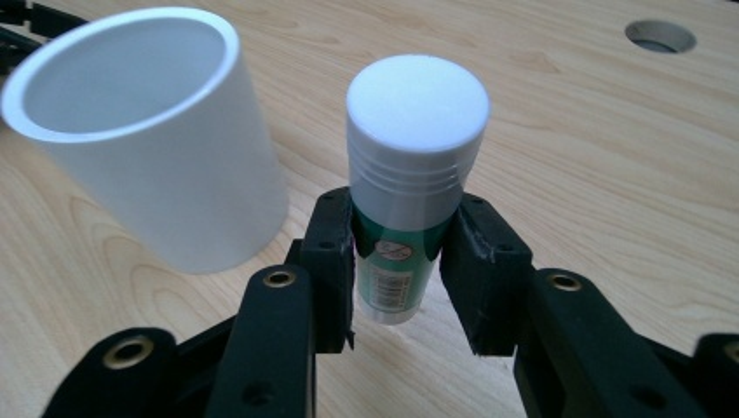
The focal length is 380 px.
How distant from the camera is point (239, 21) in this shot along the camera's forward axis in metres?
0.348

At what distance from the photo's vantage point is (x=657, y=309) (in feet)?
0.563

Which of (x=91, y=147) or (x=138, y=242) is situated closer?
(x=91, y=147)

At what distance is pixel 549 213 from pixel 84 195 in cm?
27.6

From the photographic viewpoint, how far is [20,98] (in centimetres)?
13.6

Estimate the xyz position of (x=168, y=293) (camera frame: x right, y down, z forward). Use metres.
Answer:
(-0.101, 0.043, 0.190)

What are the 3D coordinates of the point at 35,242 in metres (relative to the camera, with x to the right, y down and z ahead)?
(-0.189, 0.020, 0.213)

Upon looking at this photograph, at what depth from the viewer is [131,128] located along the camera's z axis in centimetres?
12.1

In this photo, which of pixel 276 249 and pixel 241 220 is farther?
pixel 276 249

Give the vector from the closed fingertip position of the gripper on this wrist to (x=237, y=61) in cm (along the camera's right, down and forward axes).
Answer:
(-5.8, -6.2, 2.9)

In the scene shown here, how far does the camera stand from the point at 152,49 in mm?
174

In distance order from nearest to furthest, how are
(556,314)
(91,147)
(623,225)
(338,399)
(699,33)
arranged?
1. (556,314)
2. (91,147)
3. (338,399)
4. (623,225)
5. (699,33)

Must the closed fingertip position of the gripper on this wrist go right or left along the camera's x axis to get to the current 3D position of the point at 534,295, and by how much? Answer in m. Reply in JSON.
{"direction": "right", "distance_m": 0.022}

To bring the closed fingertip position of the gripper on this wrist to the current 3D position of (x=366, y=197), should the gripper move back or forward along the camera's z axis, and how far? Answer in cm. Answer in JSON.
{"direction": "back", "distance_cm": 3.3}

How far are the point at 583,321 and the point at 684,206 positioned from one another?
0.197 m

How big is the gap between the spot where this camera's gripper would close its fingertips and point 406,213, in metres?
0.035

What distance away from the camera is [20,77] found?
0.468ft

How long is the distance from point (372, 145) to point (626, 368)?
51 mm

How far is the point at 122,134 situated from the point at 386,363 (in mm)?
133

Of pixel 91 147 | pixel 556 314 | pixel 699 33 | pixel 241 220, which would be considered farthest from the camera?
pixel 699 33

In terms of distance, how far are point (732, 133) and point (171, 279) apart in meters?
0.339

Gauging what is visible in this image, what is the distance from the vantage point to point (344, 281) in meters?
0.077

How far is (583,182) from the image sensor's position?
21.7 centimetres

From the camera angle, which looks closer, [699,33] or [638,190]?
[638,190]

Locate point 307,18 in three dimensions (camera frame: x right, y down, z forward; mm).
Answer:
(-56, -175, 346)

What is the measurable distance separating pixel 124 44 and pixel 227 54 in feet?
0.209

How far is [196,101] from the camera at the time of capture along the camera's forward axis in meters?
0.127
